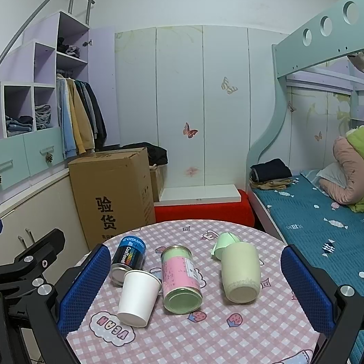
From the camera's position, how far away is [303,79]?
147.5 centimetres

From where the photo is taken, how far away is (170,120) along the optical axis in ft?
5.682

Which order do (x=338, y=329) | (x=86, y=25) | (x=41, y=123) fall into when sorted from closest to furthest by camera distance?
(x=338, y=329), (x=41, y=123), (x=86, y=25)

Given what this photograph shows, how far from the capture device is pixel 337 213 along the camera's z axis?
3.584ft

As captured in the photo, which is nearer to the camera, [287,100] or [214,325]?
[214,325]

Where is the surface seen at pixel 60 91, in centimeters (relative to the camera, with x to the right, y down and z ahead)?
(-83.3, -61.2, 117.2)

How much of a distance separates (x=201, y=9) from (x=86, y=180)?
5.563 feet

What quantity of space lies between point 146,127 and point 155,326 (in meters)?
1.643

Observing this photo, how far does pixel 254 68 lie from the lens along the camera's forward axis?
5.068 feet

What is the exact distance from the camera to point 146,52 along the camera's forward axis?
5.097 ft

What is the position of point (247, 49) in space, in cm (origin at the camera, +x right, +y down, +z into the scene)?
(54.4, -114.5, 149.6)

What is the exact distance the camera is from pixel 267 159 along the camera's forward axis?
1.770m

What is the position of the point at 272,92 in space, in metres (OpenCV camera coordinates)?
(0.768, -0.777, 1.597)

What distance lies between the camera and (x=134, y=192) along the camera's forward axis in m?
1.171

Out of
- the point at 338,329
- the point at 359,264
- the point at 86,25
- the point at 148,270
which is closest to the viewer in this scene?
the point at 338,329

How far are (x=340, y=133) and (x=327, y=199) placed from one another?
0.858 metres

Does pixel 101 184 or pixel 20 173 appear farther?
pixel 101 184

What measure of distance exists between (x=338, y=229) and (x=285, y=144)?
39.17 inches

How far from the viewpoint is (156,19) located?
1453 mm

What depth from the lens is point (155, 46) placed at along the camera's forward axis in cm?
153.4

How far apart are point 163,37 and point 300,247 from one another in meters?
1.839

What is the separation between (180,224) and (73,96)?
1.205 meters

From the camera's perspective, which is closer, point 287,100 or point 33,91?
point 33,91
